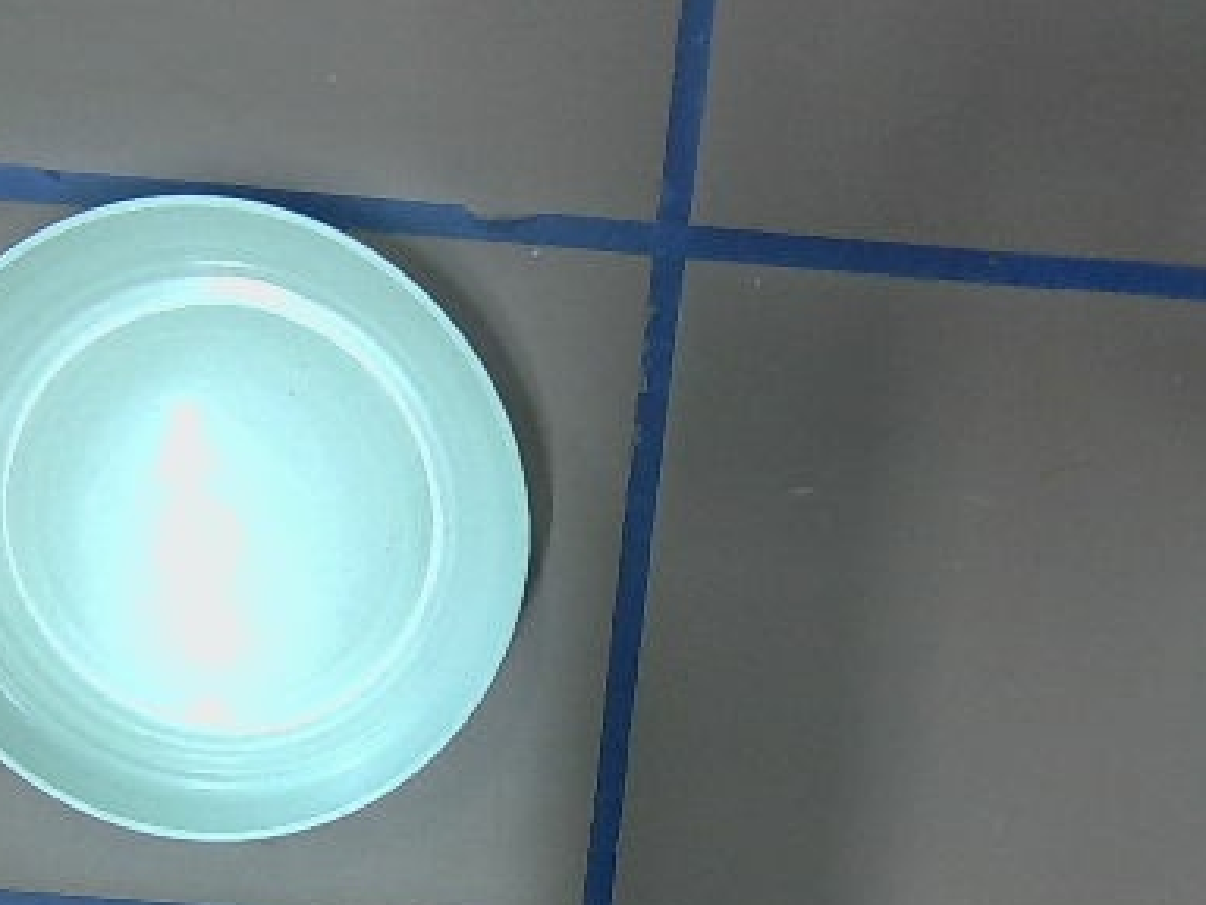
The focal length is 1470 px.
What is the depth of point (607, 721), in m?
0.490
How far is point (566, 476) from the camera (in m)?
0.468
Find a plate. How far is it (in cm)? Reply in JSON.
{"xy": [205, 498], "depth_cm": 46.2}
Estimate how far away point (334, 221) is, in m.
0.448
